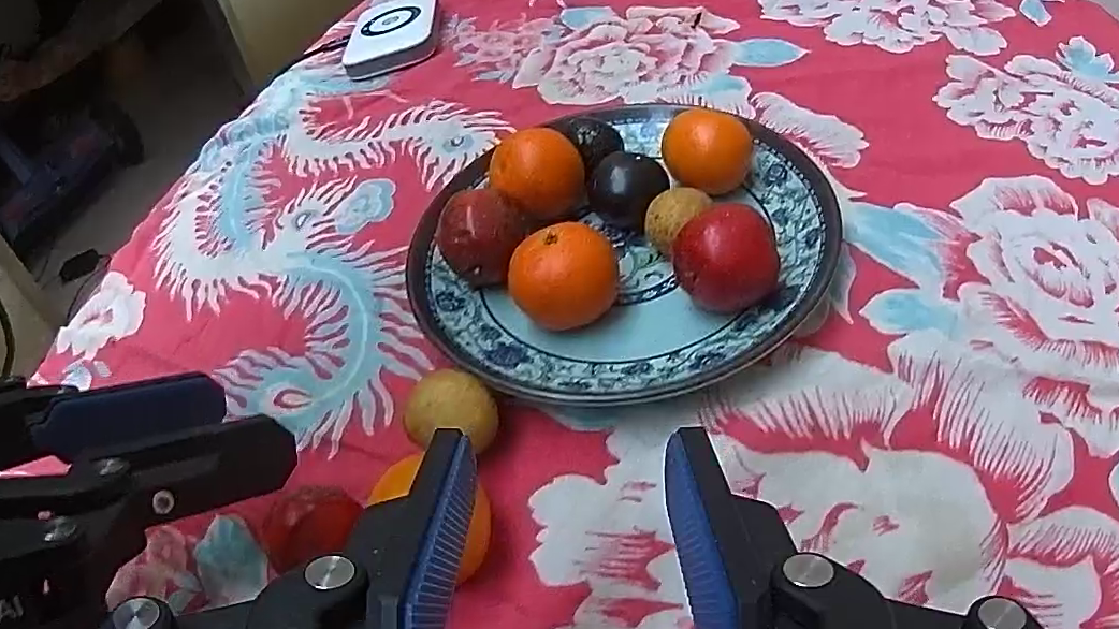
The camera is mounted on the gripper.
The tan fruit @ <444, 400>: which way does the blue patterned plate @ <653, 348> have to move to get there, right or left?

left

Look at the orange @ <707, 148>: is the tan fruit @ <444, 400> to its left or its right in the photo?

left

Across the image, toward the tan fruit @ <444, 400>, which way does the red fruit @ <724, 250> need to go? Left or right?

left

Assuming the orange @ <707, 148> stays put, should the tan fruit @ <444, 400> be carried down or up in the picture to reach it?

up

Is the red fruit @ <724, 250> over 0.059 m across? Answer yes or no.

no

